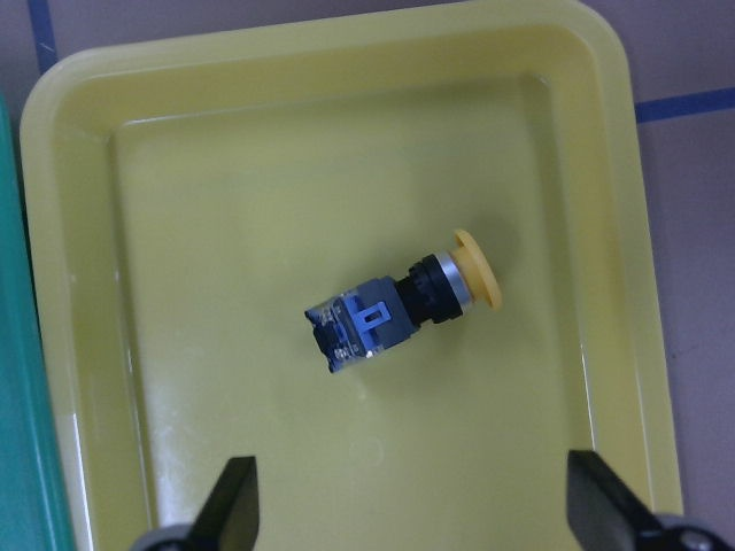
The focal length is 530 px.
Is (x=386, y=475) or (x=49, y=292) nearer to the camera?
(x=49, y=292)

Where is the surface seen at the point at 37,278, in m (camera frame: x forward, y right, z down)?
(0.226, -0.144, 0.003)

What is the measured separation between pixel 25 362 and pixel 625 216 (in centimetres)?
26.3

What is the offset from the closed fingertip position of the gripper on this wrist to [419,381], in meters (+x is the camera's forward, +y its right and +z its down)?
(0.092, 0.011, -0.008)

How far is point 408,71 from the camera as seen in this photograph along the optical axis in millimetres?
245

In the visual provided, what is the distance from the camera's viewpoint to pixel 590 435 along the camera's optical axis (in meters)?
0.250

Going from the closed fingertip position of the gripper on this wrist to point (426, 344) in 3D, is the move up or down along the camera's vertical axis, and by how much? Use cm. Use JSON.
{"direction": "up", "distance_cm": 2.5}

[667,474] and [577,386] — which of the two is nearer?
[667,474]

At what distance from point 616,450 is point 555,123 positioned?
0.504 ft

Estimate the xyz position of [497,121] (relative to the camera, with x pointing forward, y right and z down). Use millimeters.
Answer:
(251, 58, -71)

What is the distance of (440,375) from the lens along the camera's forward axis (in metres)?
0.251

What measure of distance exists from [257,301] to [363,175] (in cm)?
7.8

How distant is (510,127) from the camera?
0.823ft

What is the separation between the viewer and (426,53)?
0.238 metres

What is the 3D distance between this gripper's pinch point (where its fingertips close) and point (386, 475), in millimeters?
100

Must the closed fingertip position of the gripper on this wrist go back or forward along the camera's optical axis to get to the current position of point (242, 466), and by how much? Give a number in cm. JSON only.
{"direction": "back", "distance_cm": 2.1}

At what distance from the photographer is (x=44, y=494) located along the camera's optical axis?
0.733 feet

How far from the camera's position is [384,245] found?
25.1 centimetres

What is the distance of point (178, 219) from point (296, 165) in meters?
0.062

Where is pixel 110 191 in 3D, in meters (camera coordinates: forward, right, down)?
(0.253, -0.126, -0.038)

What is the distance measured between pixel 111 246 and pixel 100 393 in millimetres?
68

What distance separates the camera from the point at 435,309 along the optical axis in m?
0.219

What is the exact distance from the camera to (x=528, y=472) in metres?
0.251

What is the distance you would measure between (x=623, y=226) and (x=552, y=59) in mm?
83
